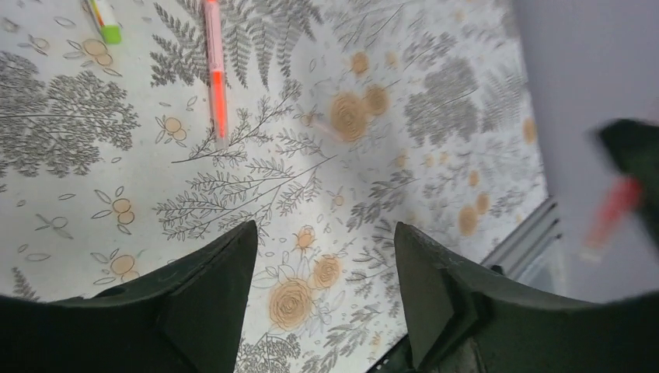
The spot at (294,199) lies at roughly 0.278 m from the camera.
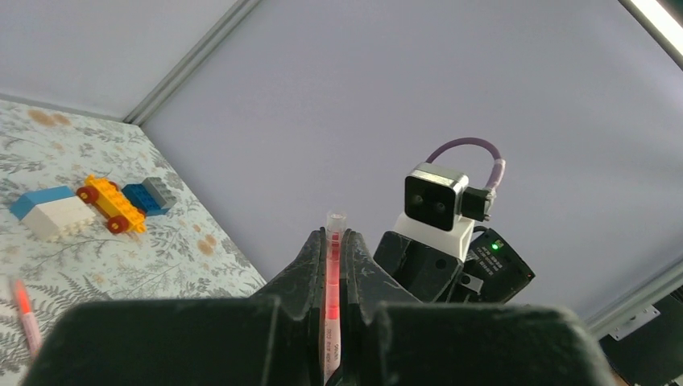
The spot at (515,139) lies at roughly 0.734 m from the camera.
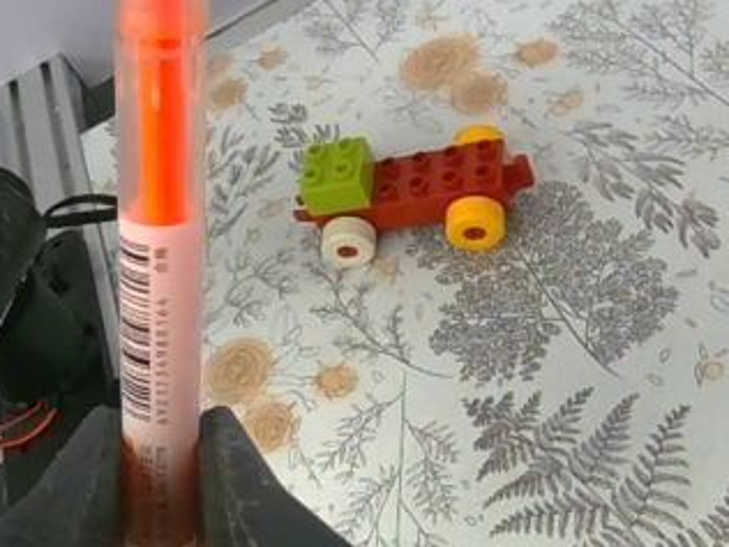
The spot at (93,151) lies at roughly 0.670 m from the camera.
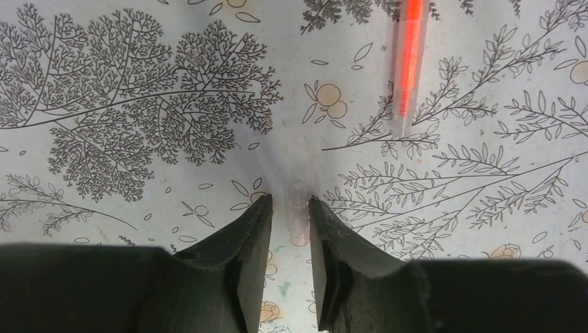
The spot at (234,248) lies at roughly 0.084 m from the camera.
